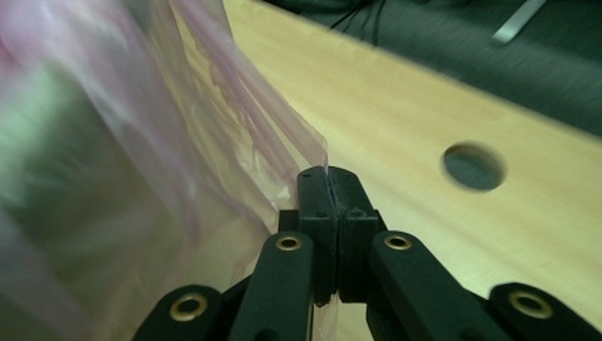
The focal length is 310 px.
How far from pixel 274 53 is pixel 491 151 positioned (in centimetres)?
24.6

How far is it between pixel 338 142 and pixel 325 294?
0.691 feet

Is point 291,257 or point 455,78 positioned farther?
point 455,78

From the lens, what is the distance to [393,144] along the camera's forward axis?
0.904 ft

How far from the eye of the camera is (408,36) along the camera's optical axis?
138.8 cm

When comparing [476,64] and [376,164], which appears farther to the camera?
[476,64]

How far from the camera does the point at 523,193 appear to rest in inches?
9.48

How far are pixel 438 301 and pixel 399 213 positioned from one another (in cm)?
19.6

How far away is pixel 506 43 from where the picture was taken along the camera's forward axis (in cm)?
130.7

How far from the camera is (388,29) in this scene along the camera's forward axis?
56.20 inches

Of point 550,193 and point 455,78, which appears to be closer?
point 550,193

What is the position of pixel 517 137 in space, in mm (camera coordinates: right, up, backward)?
(191, 29, -270)

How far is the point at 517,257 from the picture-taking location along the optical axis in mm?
215

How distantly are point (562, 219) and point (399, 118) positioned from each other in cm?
14.7

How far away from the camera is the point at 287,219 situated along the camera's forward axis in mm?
86

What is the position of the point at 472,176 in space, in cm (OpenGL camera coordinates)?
(14.4, -0.5, -25.7)

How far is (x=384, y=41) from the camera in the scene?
1.38 m

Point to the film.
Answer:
(226, 121)
